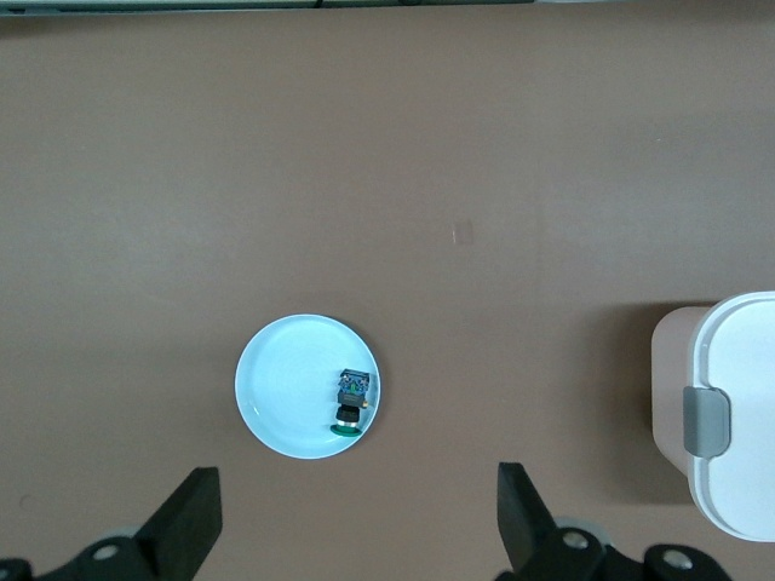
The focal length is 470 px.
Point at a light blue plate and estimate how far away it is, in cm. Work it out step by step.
Location: (292, 363)
Opposite edges: (307, 315), (307, 458)
Size in pixels = 458 - 315 = 143 px
True size: about 18.2 cm
Distance = focal length * true size / size in pixels = 470 * 18.2 / 143 = 59.8 cm
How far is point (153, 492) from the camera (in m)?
0.623
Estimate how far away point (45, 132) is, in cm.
61.2
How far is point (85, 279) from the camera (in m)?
0.616
